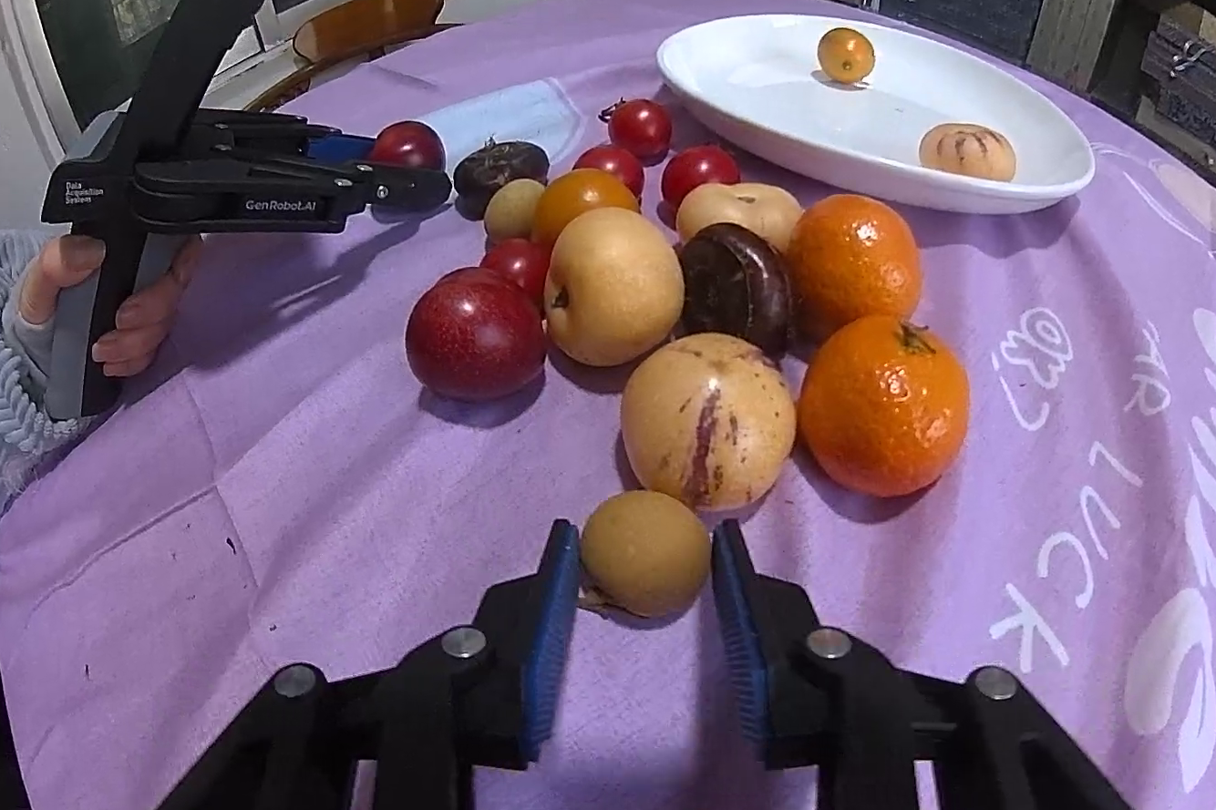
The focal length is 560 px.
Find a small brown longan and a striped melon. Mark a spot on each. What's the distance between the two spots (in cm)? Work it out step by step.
Small brown longan: at (644, 563), depth ≈ 11.3 cm
Striped melon: at (708, 419), depth ≈ 12.5 cm
Difference in the image plane ≈ 3.3 cm
Depth difference = 12.5 - 11.3 = 1.2 cm
Straight-line distance = sqrt(difference in the image plane^2 + depth difference^2) = sqrt(3.3^2 + 1.2^2) = 3.5 cm
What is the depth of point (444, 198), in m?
0.233
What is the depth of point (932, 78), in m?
0.310
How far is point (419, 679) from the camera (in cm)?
6.7
